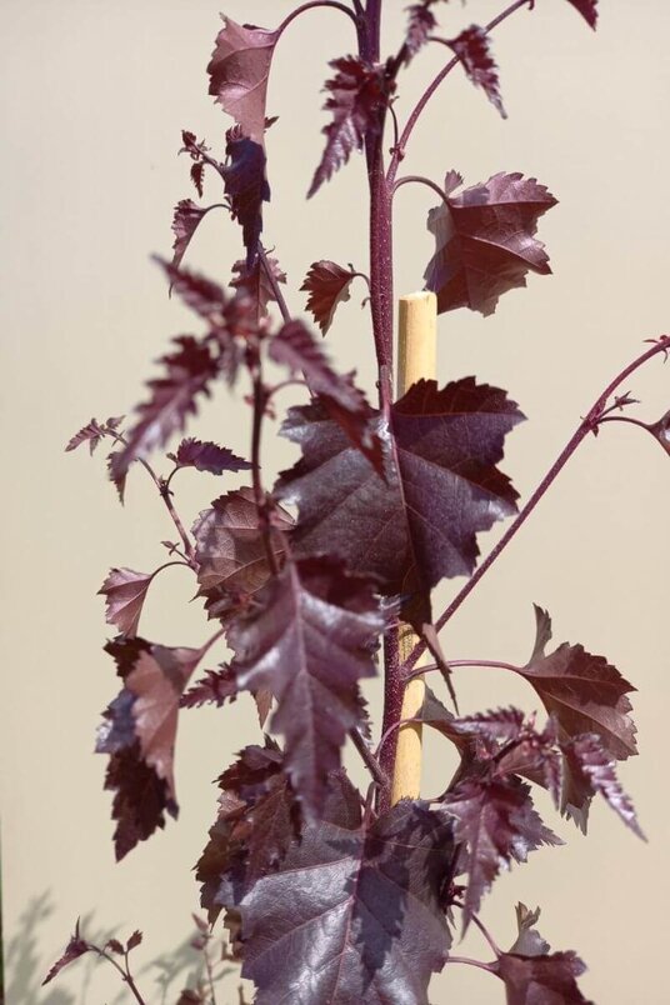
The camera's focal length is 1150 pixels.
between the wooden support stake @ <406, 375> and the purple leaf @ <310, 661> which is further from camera wooden support stake
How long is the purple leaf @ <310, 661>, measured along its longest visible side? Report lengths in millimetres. 72
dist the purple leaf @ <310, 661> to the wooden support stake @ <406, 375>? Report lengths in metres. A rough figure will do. 0.15
